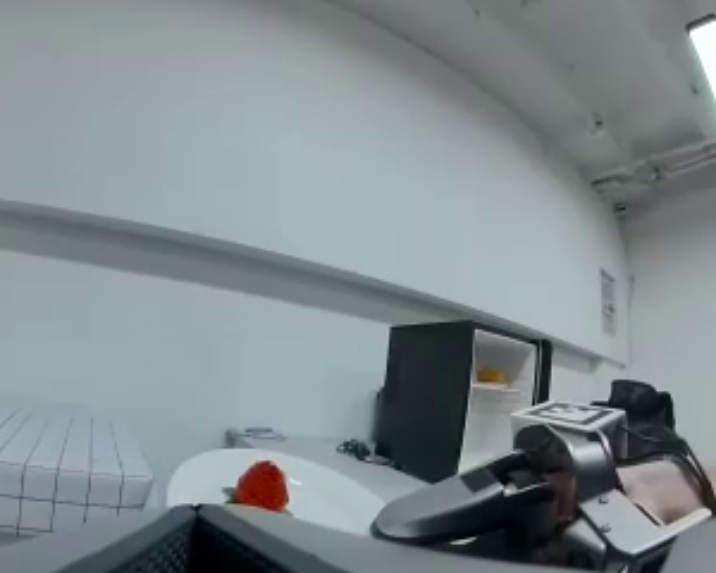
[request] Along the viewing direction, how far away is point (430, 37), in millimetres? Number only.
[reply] 2167
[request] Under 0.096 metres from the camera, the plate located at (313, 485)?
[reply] No.
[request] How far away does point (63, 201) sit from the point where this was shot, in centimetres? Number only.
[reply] 92.3
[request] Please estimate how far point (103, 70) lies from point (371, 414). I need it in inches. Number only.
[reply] 71.0
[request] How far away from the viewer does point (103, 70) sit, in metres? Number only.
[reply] 1.086
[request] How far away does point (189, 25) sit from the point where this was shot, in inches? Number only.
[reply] 52.5
